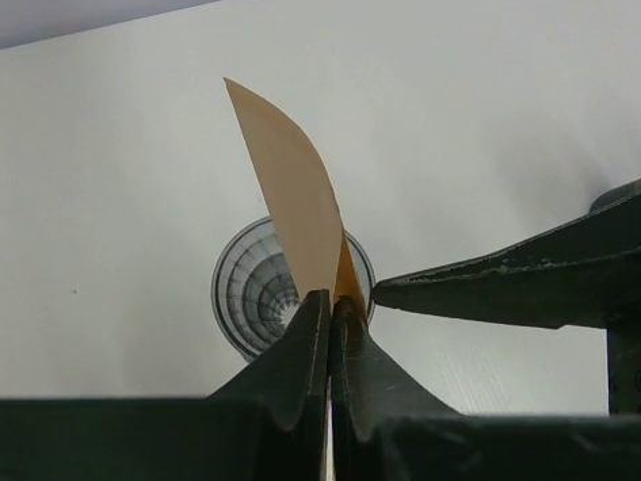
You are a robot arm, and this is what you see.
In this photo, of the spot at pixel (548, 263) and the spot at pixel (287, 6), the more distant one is the spot at pixel (287, 6).
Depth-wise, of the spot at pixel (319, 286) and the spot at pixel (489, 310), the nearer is the spot at pixel (319, 286).
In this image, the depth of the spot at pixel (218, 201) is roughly 23.0 in.
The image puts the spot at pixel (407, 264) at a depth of 22.6 in.
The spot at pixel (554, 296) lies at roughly 5.7 in from the camera.
